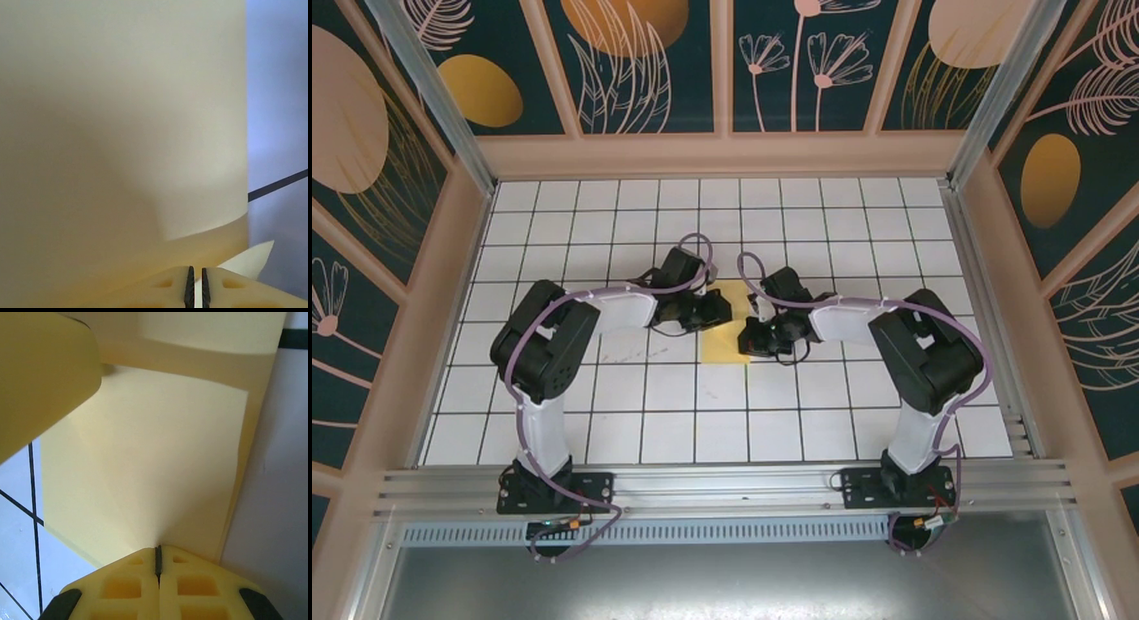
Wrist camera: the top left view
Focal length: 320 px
State the distance between the gripper fingertips and the paper at (90,114). Answer in a sentence.

The paper at (90,114) lies roughly 5.6 cm from the fingertips.

